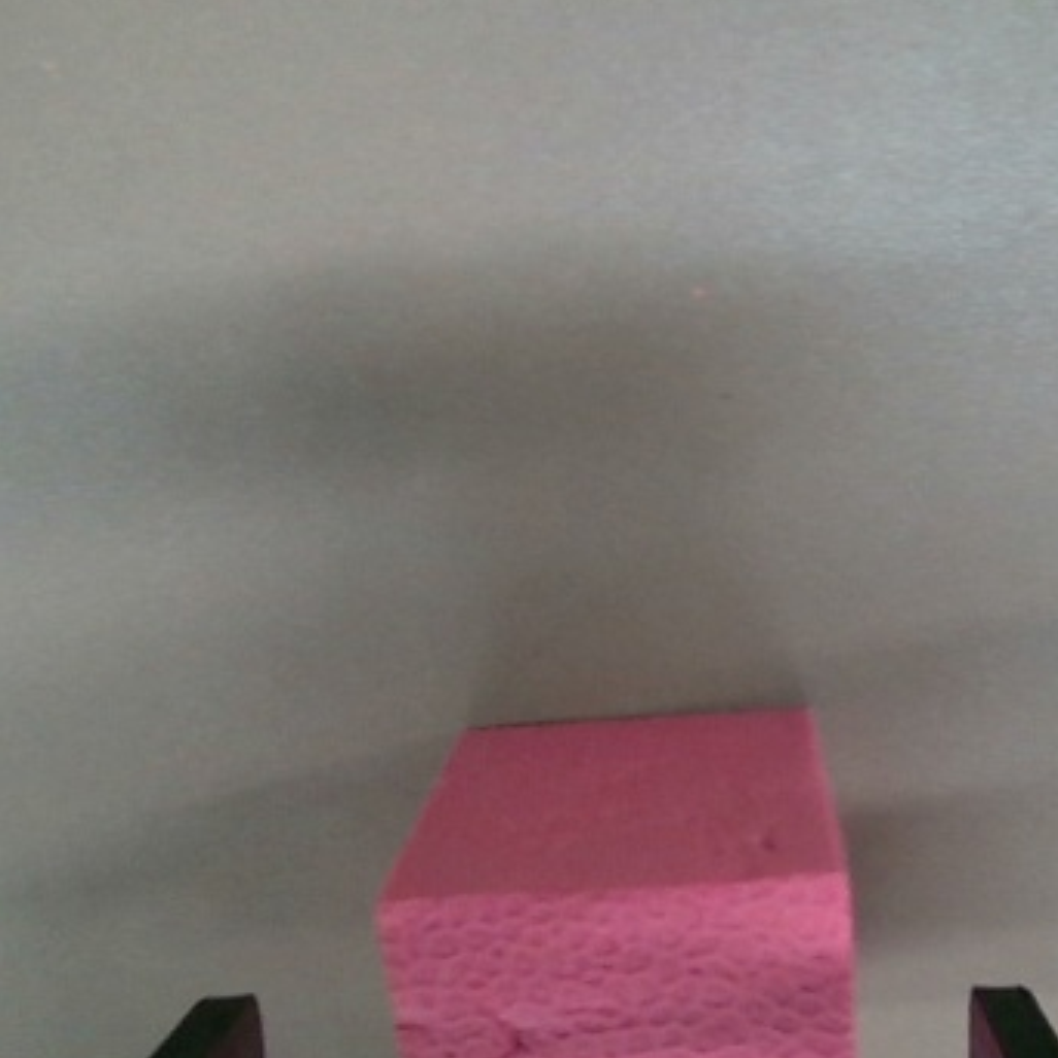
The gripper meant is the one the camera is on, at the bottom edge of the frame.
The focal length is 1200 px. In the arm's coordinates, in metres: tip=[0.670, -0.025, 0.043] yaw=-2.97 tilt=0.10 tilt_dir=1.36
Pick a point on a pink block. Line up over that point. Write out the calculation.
Pink block: at (617, 929)
Where the gripper would land: (618, 1013)
Error right in the picture ≈ 0.001 m
Error up in the picture ≈ 0.018 m
Picture right, in the arm's axes = (cos(yaw), sin(yaw)) = (cos(-2.97), sin(-2.97)) = (-0.985, -0.171)
Picture up, in the arm's axes = (-sin(yaw), cos(yaw)) = (0.171, -0.985)
Move = error right * picture right + error up * picture up = 0.001 * (-0.985, -0.171) + 0.018 * (0.171, -0.985) = (0.002, -0.018) m
Goal = tip + move = (0.670, -0.025) + (0.002, -0.018) = (0.672, -0.043) m
Distance to move = sqrt(0.002^2 + (-0.018)^2) = 0.018 m
Lined up already (within 0.02 m)? 0.018 < 0.02, so yes
